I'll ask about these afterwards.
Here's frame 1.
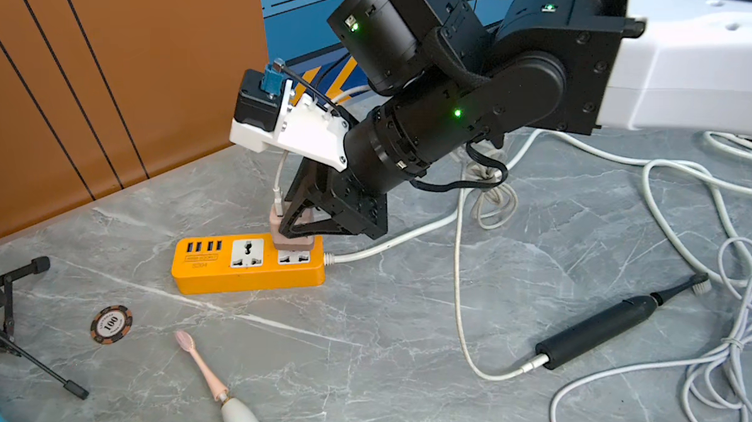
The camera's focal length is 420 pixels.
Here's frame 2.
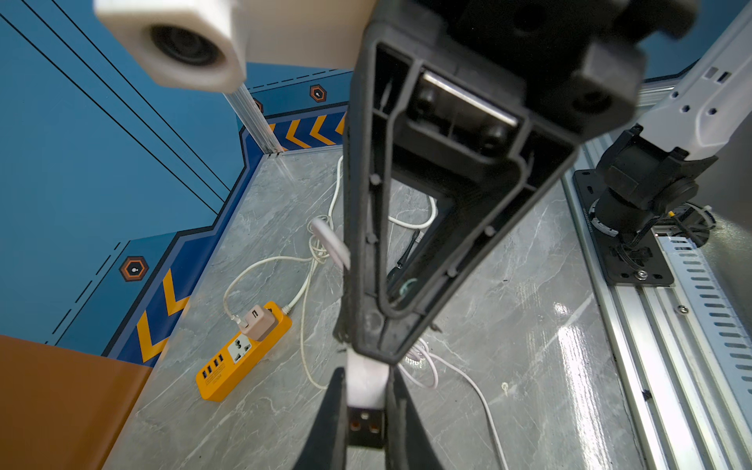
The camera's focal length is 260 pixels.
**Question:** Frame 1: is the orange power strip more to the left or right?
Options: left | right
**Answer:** left

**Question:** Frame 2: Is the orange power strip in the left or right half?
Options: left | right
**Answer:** left

